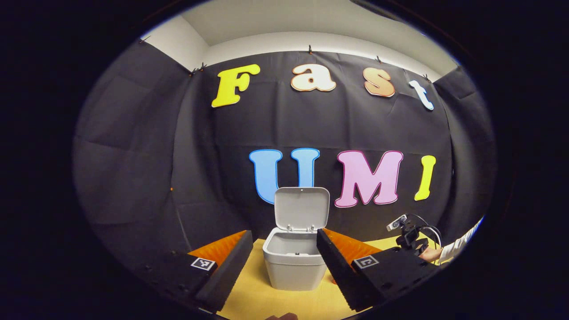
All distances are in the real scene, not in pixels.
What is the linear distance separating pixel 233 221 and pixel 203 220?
199 millimetres

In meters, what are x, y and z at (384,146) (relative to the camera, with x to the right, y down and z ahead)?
(0.499, -0.094, 0.574)

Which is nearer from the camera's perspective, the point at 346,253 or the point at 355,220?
the point at 346,253

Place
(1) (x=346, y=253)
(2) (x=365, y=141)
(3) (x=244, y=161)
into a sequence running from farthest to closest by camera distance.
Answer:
(3) (x=244, y=161) > (2) (x=365, y=141) > (1) (x=346, y=253)

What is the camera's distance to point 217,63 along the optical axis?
2.347ft

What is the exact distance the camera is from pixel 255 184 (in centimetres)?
70.8

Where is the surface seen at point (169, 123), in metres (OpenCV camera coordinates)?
(-0.706, -0.276, 0.633)

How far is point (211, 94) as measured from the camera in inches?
28.36

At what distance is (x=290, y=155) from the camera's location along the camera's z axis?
66.2 cm

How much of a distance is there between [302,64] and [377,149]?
67.1 centimetres

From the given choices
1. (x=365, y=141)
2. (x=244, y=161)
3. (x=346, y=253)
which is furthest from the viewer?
(x=244, y=161)

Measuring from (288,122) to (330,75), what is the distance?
39.7 cm

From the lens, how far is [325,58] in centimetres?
60.2

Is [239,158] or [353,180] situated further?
[239,158]

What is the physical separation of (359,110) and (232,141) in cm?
67.7

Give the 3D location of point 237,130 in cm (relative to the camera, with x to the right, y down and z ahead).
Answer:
(-24.5, -19.8, 70.0)

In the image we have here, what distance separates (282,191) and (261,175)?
0.238m

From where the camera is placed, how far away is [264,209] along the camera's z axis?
72.3 centimetres

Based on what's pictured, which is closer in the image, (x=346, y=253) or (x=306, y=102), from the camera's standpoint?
(x=346, y=253)

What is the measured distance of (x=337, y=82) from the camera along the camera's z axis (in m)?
0.602

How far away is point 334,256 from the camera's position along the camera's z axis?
0.277 ft

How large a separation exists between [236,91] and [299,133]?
0.468 metres

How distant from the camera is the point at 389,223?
1.951ft
